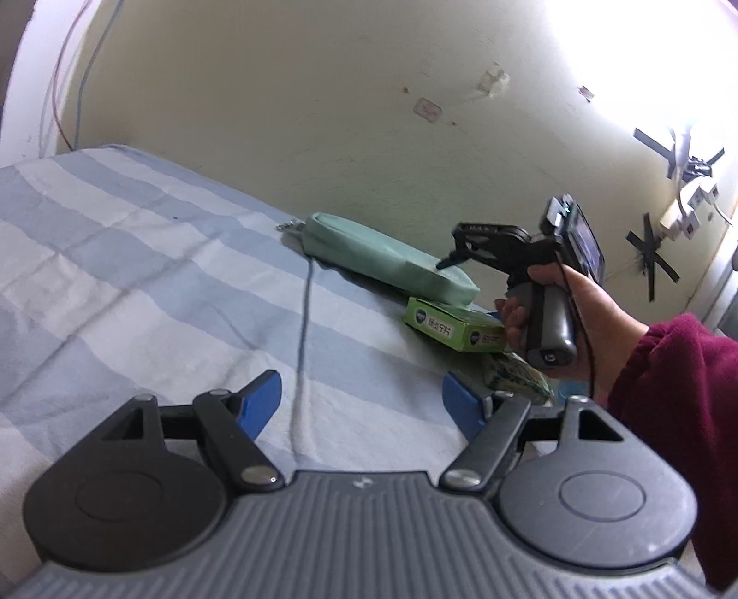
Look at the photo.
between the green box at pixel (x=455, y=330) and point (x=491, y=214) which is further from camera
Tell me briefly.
Point (x=491, y=214) is the more distant one.
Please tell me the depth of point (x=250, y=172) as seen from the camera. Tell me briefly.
It's roughly 16.6 inches from the lens.
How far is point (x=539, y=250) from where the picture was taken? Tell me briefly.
That's 11.4 inches.
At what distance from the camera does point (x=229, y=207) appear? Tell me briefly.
Close to 14.5 inches.
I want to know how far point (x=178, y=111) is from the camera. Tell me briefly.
It's about 14.6 inches away.
